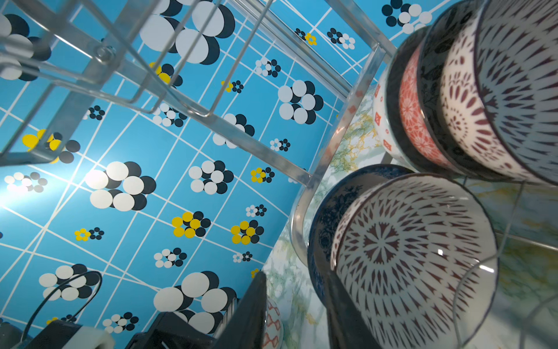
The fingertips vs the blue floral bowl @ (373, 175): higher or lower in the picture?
The fingertips are lower in the picture.
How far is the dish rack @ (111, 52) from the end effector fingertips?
Distance from the fingertips to the dish rack @ (111, 52): 16.9 cm.
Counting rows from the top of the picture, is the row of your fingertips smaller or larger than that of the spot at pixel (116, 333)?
The row number is smaller for the fingertips.
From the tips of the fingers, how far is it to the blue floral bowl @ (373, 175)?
Measured at the fingertips, my distance to the blue floral bowl is 9.7 cm.
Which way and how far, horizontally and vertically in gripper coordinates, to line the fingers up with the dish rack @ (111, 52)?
The sideways and vertical offset from the gripper's axis to the dish rack @ (111, 52) is 11.6 cm left and 9.5 cm up.
